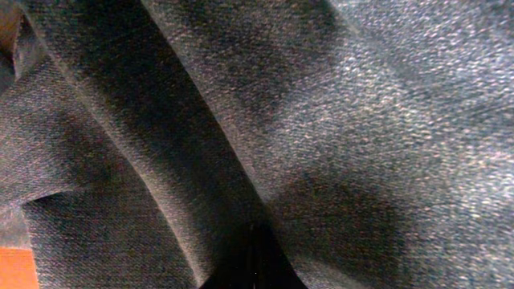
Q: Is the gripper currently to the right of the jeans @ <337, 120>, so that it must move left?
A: No
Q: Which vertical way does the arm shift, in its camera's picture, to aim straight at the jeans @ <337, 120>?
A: up
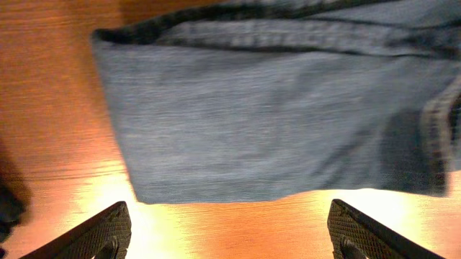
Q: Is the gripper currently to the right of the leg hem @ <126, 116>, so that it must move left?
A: Yes
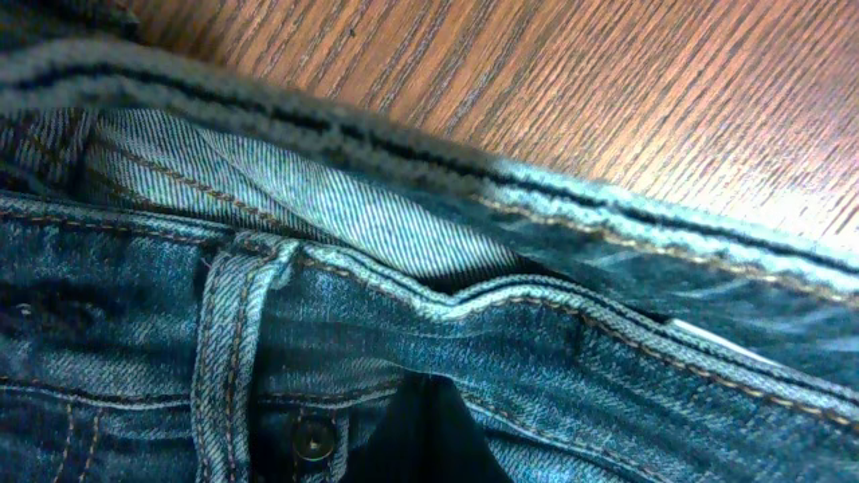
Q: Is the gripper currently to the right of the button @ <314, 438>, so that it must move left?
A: Yes
